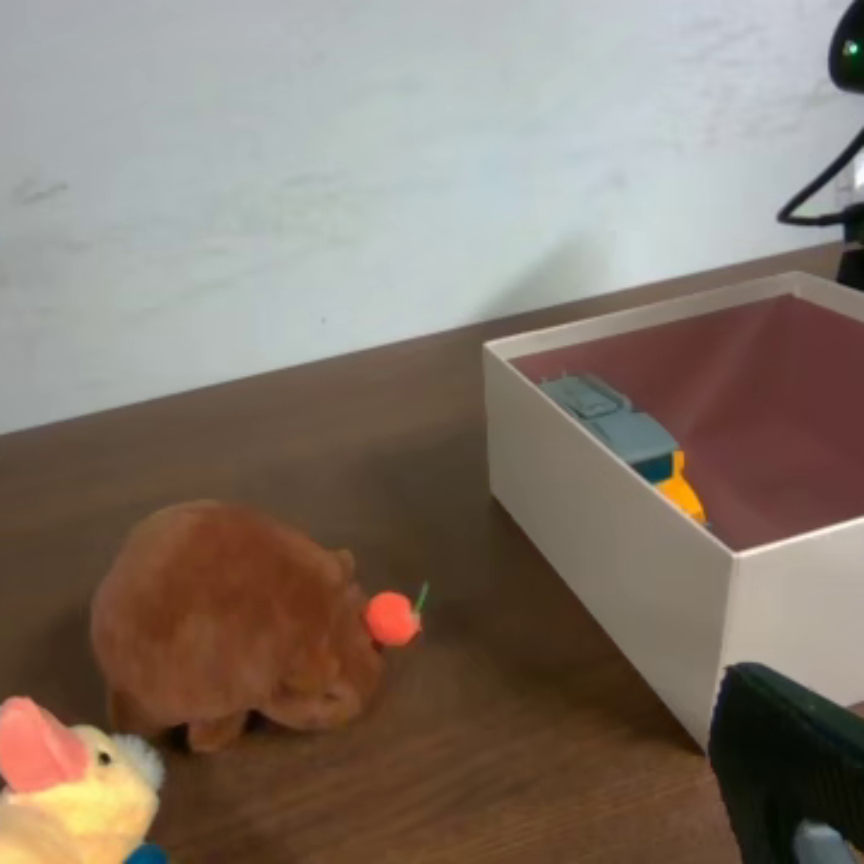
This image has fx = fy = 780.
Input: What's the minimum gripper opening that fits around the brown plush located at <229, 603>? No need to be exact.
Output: roughly 4 in
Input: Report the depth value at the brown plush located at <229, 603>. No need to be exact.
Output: Maybe 11 in.
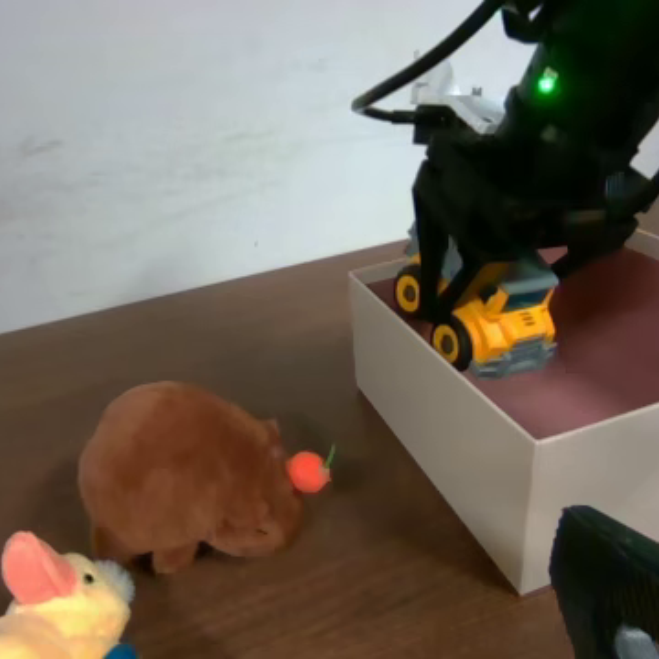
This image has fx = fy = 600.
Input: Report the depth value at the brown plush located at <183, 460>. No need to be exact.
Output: Maybe 11 in.
